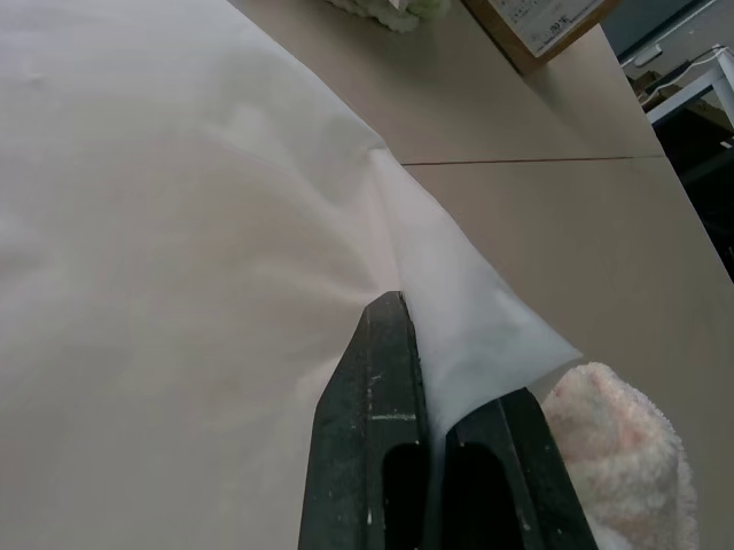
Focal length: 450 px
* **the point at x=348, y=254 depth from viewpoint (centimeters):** 11.5
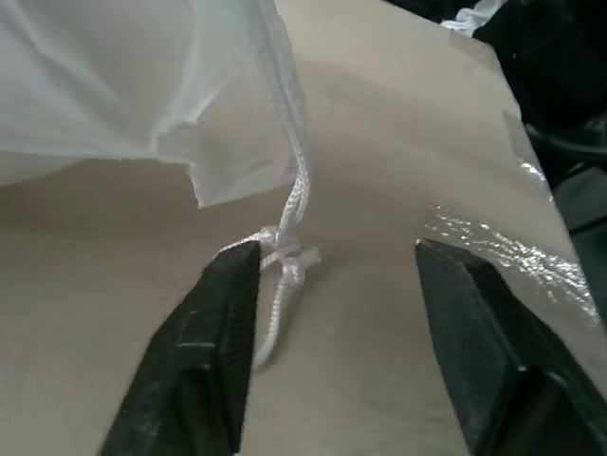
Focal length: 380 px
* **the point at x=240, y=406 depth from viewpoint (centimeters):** 7.0
